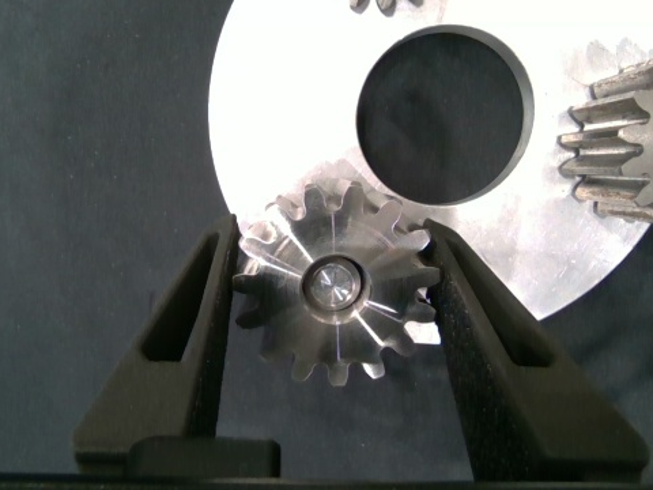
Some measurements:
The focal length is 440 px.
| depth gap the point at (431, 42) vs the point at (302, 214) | 34 millimetres |
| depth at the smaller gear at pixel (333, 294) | 103 millimetres |
